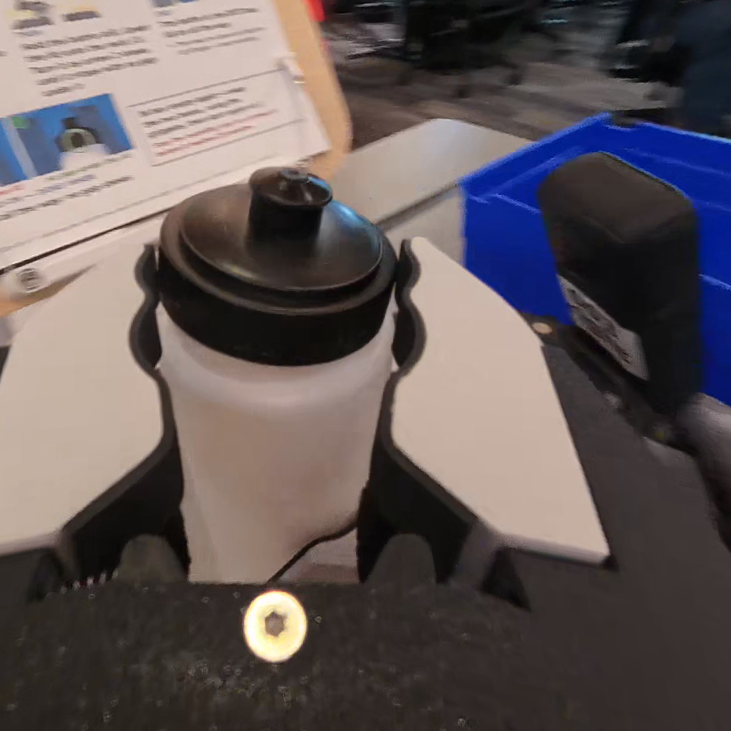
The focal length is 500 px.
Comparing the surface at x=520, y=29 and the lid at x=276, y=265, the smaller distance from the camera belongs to the lid at x=276, y=265.
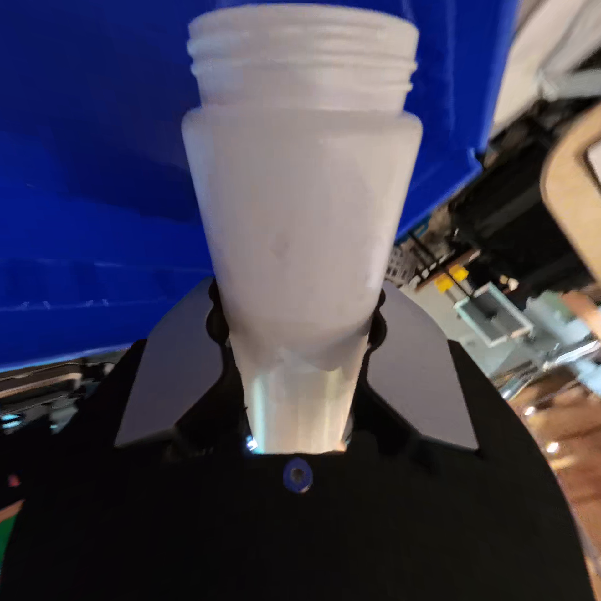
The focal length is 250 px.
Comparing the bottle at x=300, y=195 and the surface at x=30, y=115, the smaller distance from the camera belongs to the bottle at x=300, y=195.
